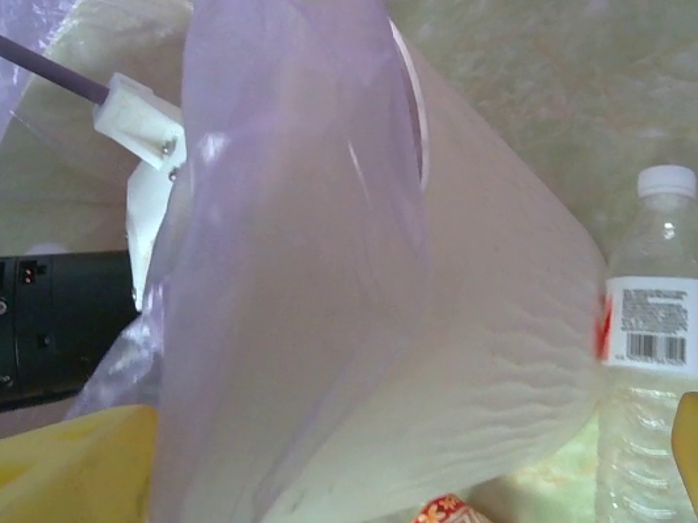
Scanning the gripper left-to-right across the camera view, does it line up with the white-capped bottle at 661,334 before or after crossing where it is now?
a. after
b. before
a
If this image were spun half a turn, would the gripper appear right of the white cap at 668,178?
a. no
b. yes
b
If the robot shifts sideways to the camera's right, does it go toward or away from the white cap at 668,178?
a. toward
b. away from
a
